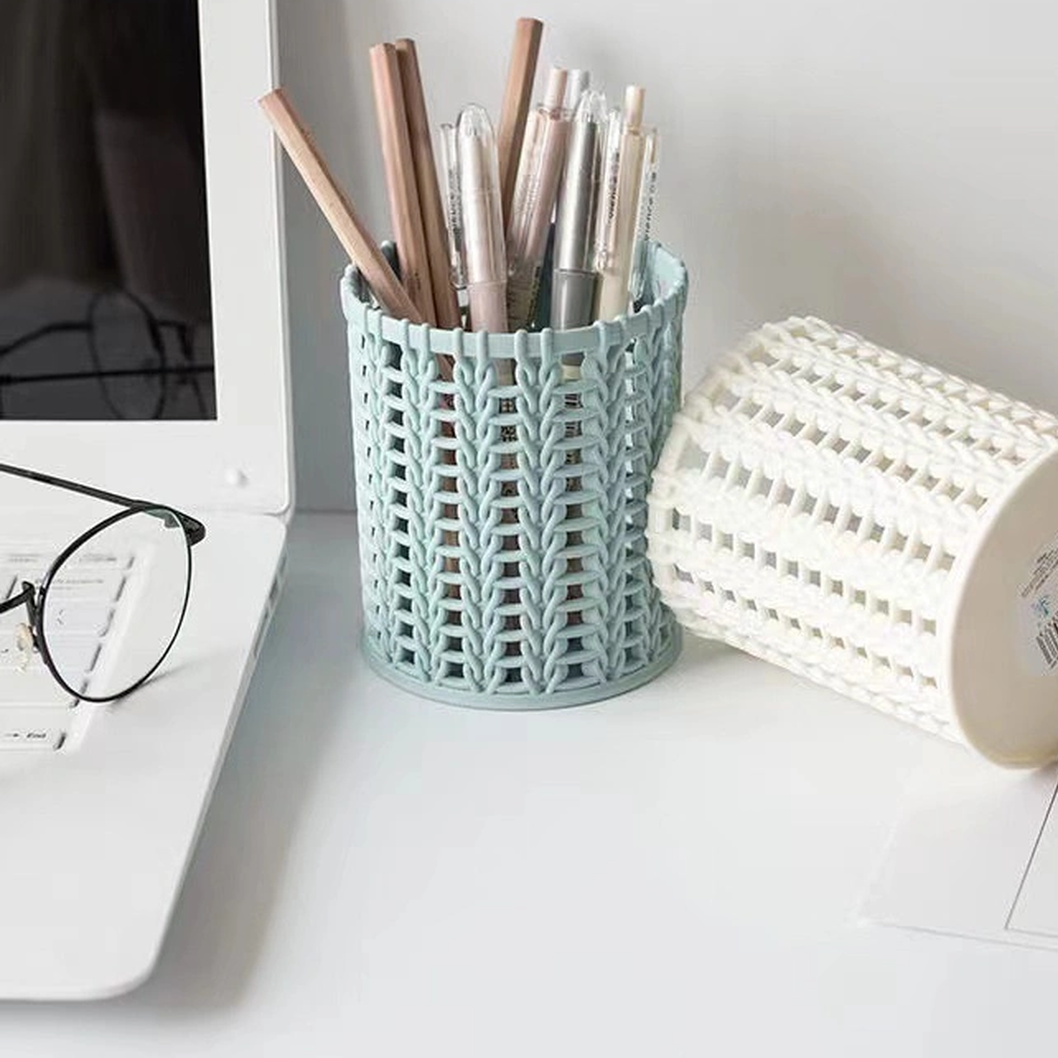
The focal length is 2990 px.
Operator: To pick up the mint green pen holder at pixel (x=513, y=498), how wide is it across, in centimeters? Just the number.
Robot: 9.3
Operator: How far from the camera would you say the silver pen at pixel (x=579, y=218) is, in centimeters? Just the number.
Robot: 74.7
